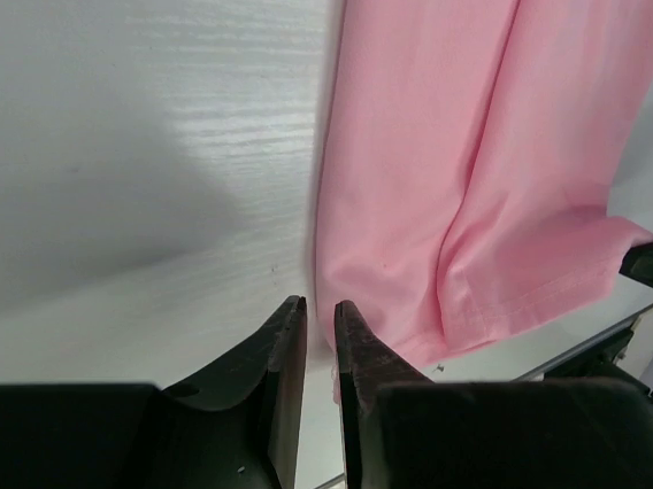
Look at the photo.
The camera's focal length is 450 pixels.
Q1. What's the range from the camera to point column 122, row 437 in inches?
A1. ~1.3in

Q2. is point column 212, row 375 behind point column 64, row 101 depth-wise
A2. no

Q3. Can you tell me which is farther away, point column 117, row 217 or point column 511, row 250?
A3. point column 511, row 250

Q4. Which is more close to camera, point column 101, row 86 or point column 284, row 238?
A4. point column 101, row 86

